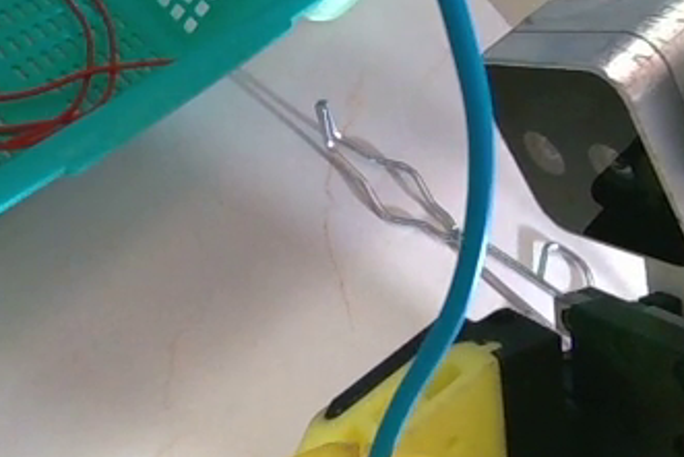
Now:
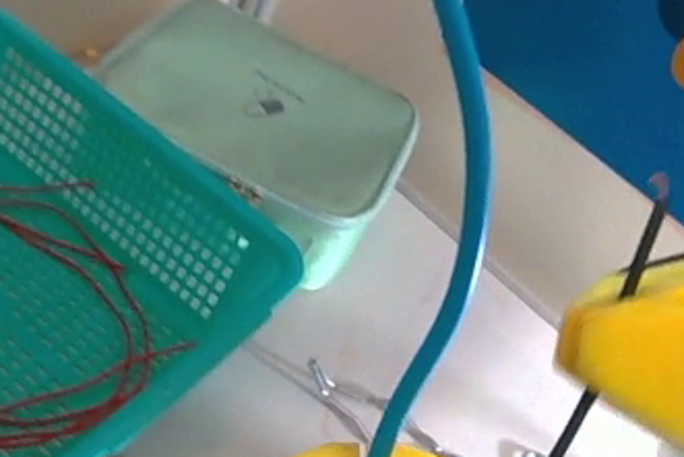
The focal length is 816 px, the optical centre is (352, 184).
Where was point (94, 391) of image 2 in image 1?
[40, 103]
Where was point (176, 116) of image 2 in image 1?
out of view
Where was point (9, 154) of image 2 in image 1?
out of view
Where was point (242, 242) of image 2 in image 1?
out of view
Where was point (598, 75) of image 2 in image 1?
out of view
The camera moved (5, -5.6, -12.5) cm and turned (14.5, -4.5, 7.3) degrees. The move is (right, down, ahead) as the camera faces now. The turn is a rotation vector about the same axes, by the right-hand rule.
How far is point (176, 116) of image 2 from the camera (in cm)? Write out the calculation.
Match in image 1: out of view, so can't triangulate
Depth ≈ 64.8 cm
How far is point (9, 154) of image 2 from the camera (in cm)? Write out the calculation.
Match in image 1: out of view, so can't triangulate
Depth ≈ 65.1 cm
